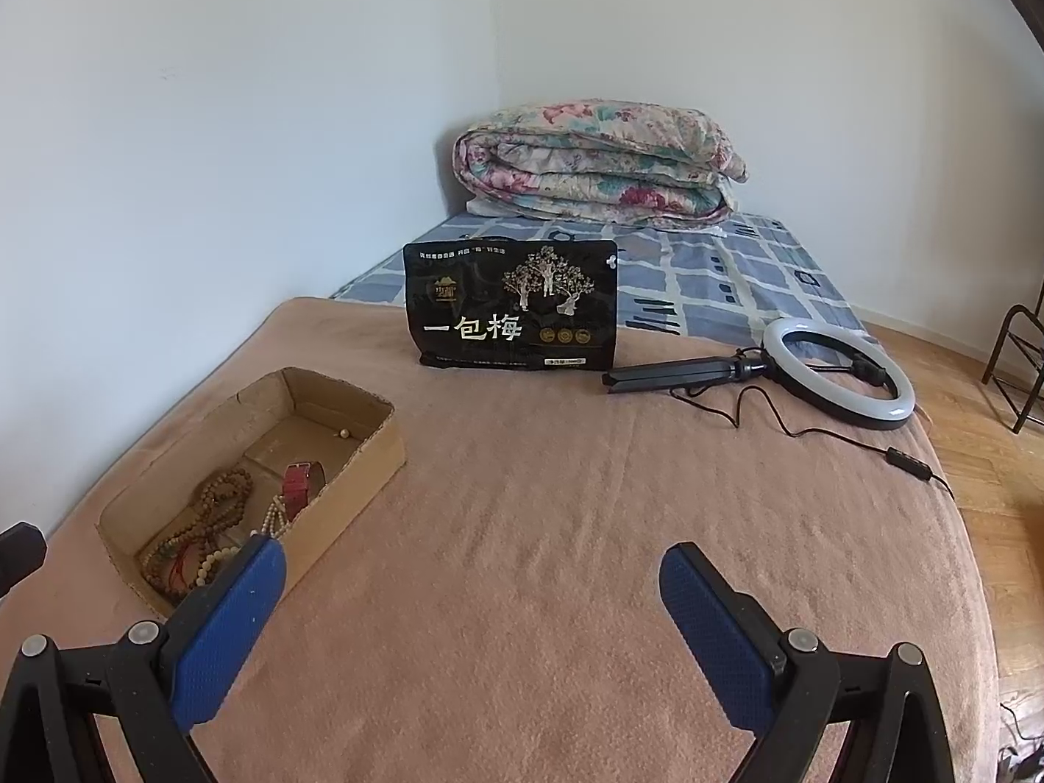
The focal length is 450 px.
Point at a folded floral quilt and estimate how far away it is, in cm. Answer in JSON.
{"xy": [598, 164], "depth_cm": 96.8}
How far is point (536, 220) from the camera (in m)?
1.089
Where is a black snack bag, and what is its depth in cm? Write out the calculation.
Position in the image: (511, 315)
Edge pixels: (404, 303), (616, 306)
Apparent size = sqrt((616 - 404)**2 + (306 - 303)**2) = 212 px
Physical size ~ 23.6 cm
Depth = focal length * physical size / apparent size = 450 * 23.6 / 212 = 50.1 cm
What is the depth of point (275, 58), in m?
0.522
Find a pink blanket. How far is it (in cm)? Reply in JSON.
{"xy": [539, 521], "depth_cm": 34.9}
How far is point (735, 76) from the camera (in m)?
0.980
